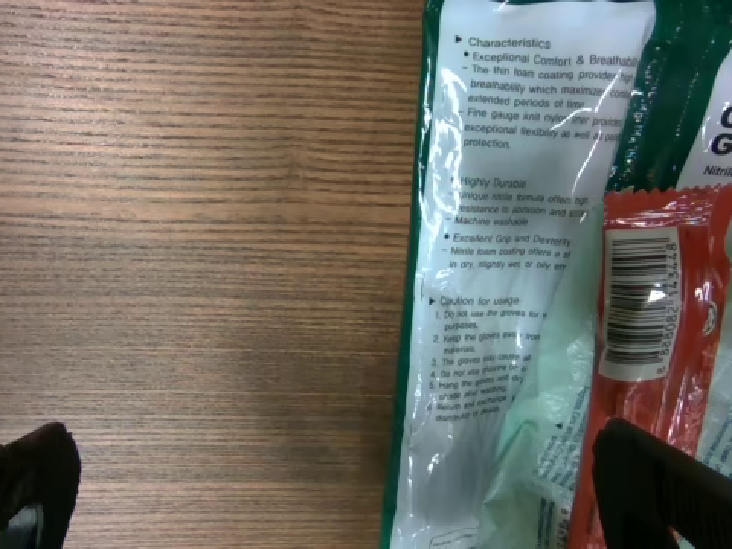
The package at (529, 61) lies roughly 10.4 centimetres from the fingertips.
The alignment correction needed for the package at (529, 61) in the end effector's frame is 4.9 centimetres right and 6.6 centimetres up.
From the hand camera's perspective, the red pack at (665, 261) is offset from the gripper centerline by 3.2 centimetres up.
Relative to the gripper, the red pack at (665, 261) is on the right.
